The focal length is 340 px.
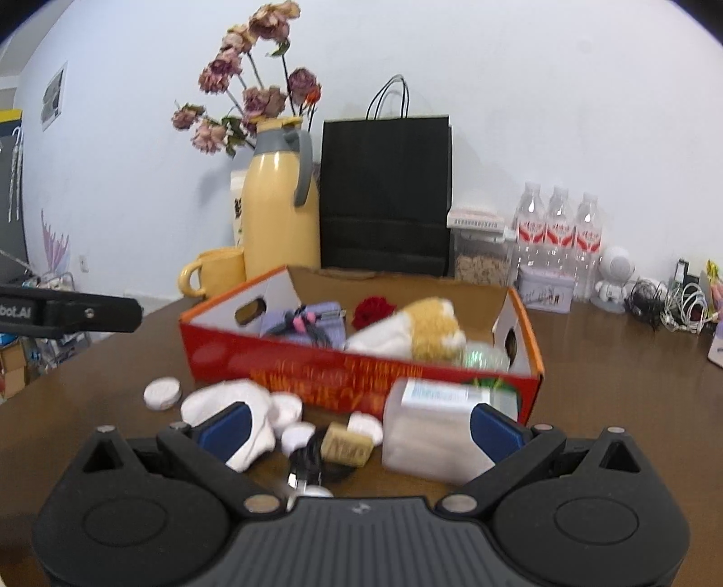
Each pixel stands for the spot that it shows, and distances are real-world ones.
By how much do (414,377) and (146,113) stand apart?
1219 mm

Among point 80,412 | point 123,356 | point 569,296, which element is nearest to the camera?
point 80,412

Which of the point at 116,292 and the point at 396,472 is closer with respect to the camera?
the point at 396,472

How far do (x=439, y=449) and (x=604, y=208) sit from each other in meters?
0.65

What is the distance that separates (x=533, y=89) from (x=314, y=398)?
0.70 metres

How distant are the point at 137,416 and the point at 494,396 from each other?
311 millimetres

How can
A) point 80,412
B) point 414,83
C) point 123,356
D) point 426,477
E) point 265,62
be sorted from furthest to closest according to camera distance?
point 265,62 → point 414,83 → point 123,356 → point 80,412 → point 426,477

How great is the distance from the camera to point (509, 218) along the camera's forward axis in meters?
0.62

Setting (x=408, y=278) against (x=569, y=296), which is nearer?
(x=408, y=278)

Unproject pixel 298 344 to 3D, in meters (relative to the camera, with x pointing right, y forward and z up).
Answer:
(-0.050, 0.258, -0.014)

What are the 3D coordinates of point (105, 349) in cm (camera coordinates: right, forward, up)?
(-37.5, 38.3, -3.5)

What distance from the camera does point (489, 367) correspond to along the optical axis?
267 mm

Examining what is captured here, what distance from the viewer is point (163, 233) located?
3.077 feet

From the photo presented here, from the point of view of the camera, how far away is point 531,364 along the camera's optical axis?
0.23 m

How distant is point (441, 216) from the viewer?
560 mm

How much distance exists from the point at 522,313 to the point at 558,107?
524mm

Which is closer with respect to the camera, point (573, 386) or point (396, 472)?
point (396, 472)

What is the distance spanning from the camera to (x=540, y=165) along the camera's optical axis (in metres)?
0.56

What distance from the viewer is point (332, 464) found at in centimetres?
21.4

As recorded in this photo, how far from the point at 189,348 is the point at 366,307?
0.23m

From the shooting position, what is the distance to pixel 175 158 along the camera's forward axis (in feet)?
2.70

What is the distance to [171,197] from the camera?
2.872ft

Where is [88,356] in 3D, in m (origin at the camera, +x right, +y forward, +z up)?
(-0.395, 0.363, -0.044)
